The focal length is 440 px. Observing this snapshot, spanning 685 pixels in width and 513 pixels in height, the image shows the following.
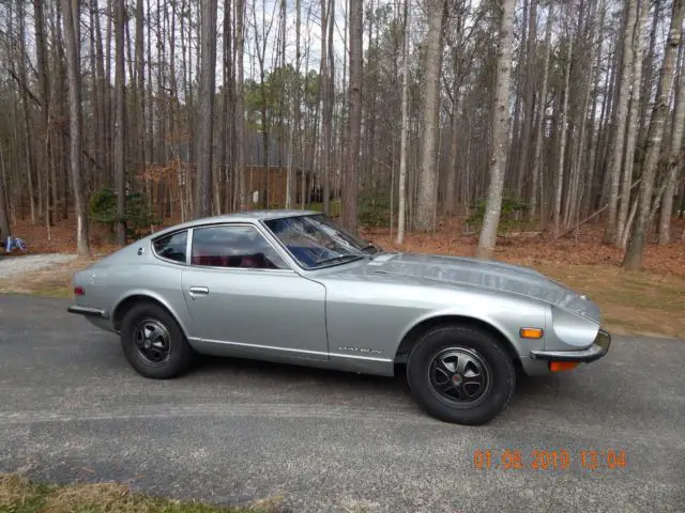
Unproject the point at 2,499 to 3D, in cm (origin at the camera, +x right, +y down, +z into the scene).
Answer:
(-169, 121, 217)

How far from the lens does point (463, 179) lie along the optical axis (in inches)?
1299

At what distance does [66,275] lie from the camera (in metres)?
9.41

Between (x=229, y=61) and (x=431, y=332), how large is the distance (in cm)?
1800

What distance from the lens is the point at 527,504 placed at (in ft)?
7.38

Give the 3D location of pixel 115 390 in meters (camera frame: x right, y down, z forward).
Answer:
(-1.93, 1.14, 3.71)

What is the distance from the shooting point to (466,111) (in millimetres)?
27641

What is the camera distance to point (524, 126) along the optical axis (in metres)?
24.6

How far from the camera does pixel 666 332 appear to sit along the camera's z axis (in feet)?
17.2

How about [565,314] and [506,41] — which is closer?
[565,314]

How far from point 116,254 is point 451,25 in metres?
16.6

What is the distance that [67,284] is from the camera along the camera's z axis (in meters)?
8.34

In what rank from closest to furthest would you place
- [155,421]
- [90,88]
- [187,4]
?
[155,421] → [187,4] → [90,88]

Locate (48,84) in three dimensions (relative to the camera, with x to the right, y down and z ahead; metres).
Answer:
(-13.75, -8.04, 20.41)

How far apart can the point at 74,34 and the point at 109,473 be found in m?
13.1

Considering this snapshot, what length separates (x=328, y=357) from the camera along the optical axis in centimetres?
335

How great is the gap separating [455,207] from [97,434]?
30.1 metres

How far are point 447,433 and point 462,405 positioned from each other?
22 cm

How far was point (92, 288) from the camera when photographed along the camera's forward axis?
163 inches

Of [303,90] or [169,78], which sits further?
[303,90]

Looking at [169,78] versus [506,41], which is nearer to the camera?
[506,41]

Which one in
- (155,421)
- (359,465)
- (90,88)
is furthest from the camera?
(90,88)

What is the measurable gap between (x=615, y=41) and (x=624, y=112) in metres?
12.1
